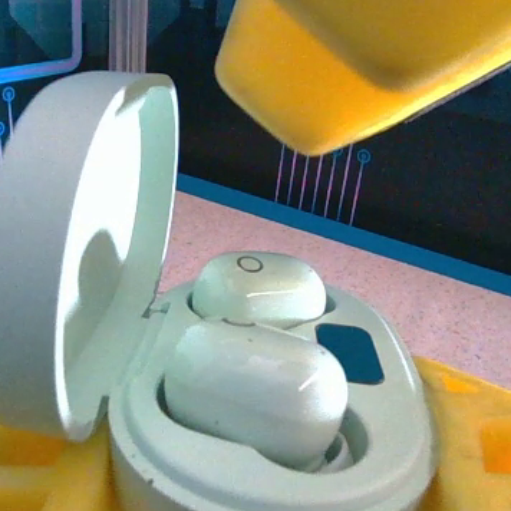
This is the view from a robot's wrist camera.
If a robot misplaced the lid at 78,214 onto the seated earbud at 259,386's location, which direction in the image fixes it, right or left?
left

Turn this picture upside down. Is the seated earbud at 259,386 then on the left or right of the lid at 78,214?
left

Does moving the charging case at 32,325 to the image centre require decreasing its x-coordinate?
no

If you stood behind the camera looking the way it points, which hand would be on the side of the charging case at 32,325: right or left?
left

